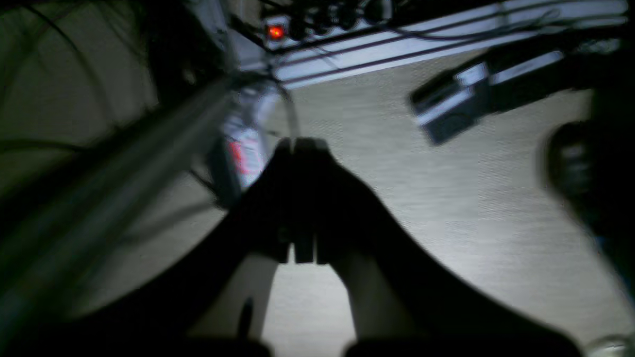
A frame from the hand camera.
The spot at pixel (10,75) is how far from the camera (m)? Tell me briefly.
Looks like 0.646 meters.

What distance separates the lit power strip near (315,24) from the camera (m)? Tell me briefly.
0.468 meters.

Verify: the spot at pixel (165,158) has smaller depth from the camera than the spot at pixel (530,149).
yep

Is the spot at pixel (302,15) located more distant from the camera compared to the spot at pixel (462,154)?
nope

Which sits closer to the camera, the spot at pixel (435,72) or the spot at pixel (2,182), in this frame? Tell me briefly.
That's the spot at pixel (435,72).

